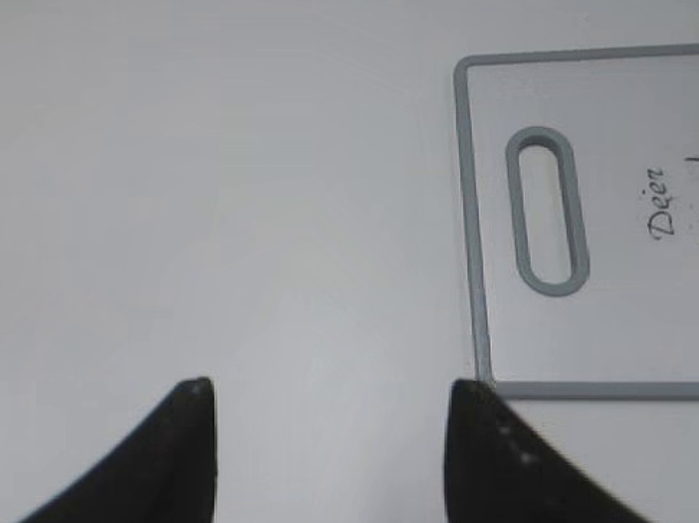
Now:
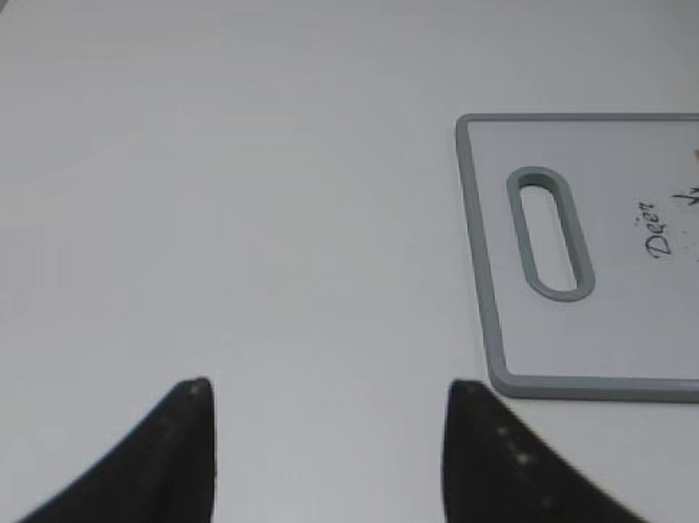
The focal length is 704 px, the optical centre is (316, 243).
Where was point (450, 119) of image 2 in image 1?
[449, 61]
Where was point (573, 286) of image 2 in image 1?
[566, 277]
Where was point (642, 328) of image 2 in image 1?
[632, 325]
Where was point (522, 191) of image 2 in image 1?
[522, 155]
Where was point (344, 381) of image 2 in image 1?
[336, 388]
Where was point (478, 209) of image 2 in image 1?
[474, 183]
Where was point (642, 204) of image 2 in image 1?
[650, 172]
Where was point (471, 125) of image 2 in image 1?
[470, 71]
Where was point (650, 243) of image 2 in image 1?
[653, 221]
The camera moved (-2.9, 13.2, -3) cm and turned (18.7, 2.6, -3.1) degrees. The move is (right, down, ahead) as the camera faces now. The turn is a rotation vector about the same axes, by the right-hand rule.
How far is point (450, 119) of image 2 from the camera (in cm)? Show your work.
Same point in image 1: (449, 61)
Lens distortion: small
Corrected for the turn = (449, 61) rotated by (-18.7, -2.6, 3.1) degrees = (416, 301)
Shift in y = 301 - 119 = 182 px
Pixels from centre = 301 - 243 = 58 px
Depth = (focal length * move down - pixels from centre * move ahead) / shift = (704 * 13.2 - 58 * (-3)) / 182 = (9292.8 - (-174)) / 182 = 9466.8 / 182 = 52.0 cm
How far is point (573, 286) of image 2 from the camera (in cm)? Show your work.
Same point in image 1: (566, 277)
Lens distortion: small
Corrected for the turn = (566, 277) rotated by (-18.7, -2.6, 3.1) degrees = (539, 531)
Shift in y = 531 - 286 = 245 px
Pixels from centre = 531 - 243 = 288 px
Depth = (focal length * move down - pixels from centre * move ahead) / shift = (704 * 13.2 - 288 * (-3)) / 245 = (9292.8 - (-864)) / 245 = 10156.8 / 245 = 41.5 cm
